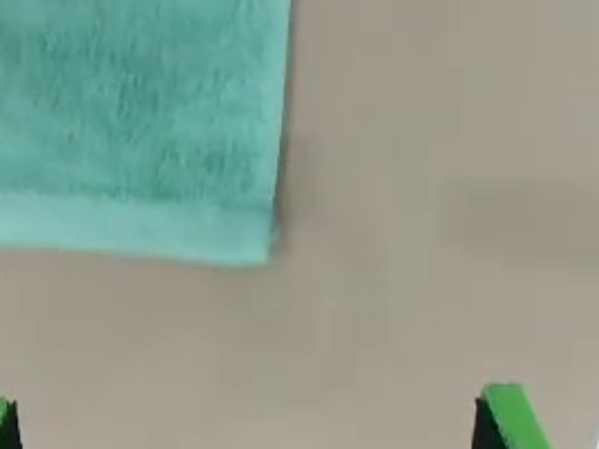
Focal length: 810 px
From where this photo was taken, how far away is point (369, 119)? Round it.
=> approximately 25cm
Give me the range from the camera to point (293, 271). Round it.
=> approximately 27cm
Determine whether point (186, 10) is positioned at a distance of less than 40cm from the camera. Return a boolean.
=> true
